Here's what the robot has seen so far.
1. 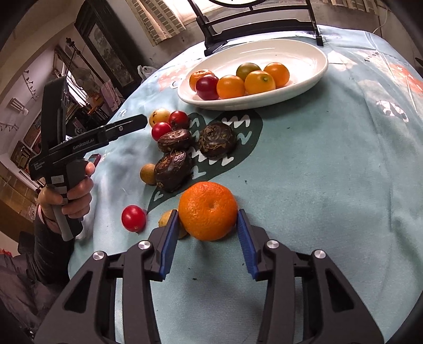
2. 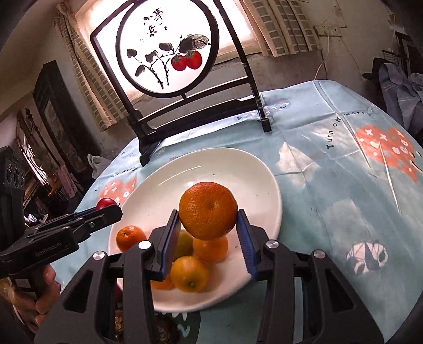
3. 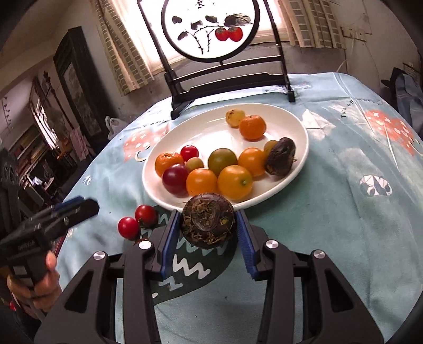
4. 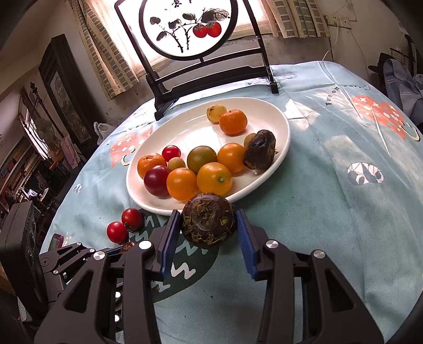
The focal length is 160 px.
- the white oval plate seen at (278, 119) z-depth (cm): 21
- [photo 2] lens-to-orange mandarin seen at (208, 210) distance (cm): 11
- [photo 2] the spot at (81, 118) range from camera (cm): 119
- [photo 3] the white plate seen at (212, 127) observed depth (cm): 32
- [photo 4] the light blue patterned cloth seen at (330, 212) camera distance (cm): 12
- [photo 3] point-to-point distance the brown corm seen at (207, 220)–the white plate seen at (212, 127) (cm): 25
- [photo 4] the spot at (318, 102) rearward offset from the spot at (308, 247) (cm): 12
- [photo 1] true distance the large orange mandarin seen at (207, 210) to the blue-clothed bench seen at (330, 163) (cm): 11
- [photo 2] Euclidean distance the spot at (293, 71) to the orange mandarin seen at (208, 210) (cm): 101
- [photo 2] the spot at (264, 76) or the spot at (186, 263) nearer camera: spot at (186, 263)
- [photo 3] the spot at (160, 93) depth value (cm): 118
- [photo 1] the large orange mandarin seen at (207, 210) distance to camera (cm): 11
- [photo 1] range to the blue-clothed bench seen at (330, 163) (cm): 11
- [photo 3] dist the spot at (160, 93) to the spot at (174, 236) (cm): 133
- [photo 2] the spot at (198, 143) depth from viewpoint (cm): 39
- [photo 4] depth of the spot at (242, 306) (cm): 10
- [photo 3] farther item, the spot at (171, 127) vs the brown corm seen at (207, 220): spot at (171, 127)
